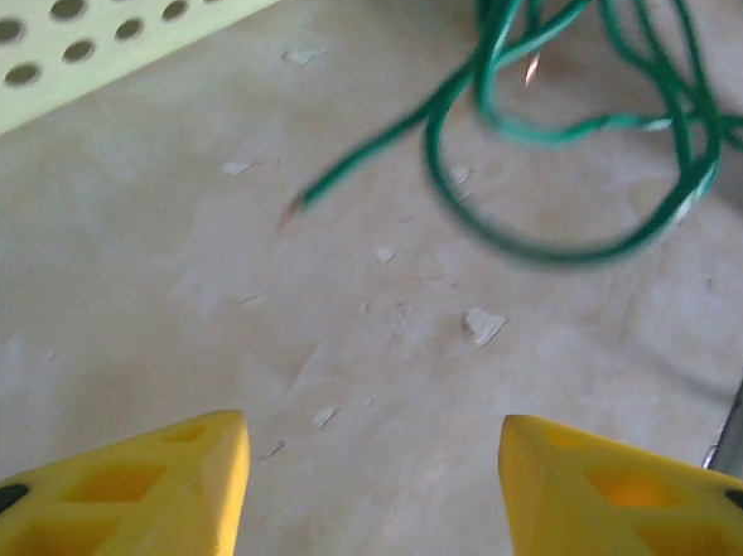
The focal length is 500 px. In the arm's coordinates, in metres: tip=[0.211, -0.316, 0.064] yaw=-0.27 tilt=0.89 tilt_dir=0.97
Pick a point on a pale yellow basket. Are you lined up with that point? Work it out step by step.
Pale yellow basket: pixel (63, 29)
Going straight down, the gripper lands at: (305, 442)
Gap right in the picture ≈ -0.073 m
Gap up in the picture ≈ 0.091 m
Picture right, in the arm's axes = (cos(yaw), sin(yaw)) = (cos(-0.27), sin(-0.27)) = (0.964, -0.267)
Picture up, in the arm's axes = (-sin(yaw), cos(yaw)) = (0.267, 0.964)
Move = gap right × picture right + gap up × picture up = -0.073 × (0.964, -0.267) + 0.091 × (0.267, 0.964) = (-0.046, 0.107) m
New position = tip + move = (0.211, -0.316) + (-0.046, 0.107) = (0.165, -0.209) m
Length of the move = √((-0.046)² + 0.107²) = 0.116 m
Lined up (within 0.02 m)? 0.116 ≥ 0.02, so no
